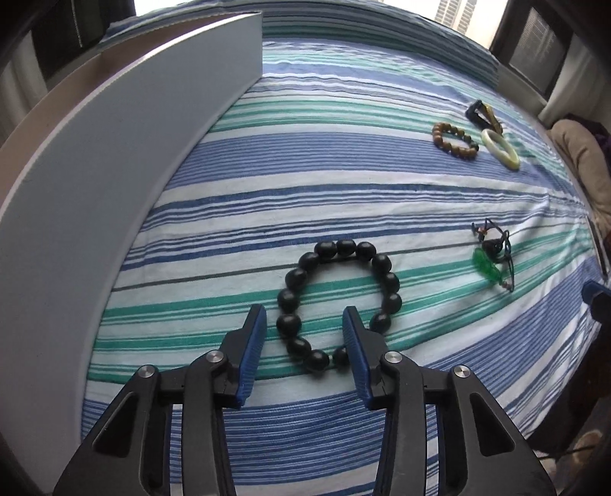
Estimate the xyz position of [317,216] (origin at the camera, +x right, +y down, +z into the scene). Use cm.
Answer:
(1.0, -2.4, 15.5)

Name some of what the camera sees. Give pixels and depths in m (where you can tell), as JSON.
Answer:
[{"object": "long grey box", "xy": [115, 183], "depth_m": 0.104}, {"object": "black bead bracelet", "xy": [339, 305]}, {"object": "striped cloth", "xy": [344, 198], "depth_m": 0.163}]

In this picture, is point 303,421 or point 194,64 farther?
point 194,64

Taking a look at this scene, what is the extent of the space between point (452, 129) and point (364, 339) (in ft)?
0.95

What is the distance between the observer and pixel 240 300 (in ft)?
0.42

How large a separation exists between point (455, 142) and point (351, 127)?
0.14m

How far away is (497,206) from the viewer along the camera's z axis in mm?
182

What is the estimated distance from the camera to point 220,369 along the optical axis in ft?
0.24

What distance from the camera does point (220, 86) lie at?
0.563 ft

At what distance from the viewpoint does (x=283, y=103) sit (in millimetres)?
216

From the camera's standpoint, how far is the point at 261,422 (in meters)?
0.10

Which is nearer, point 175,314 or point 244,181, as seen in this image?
point 175,314

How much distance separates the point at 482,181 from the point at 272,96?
0.25 m

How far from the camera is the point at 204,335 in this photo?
117 mm

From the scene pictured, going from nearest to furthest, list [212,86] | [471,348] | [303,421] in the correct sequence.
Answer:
[303,421]
[471,348]
[212,86]

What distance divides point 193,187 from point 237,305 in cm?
9.6

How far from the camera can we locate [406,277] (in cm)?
14.1

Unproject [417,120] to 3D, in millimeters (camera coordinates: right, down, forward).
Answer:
(138, -160, 230)
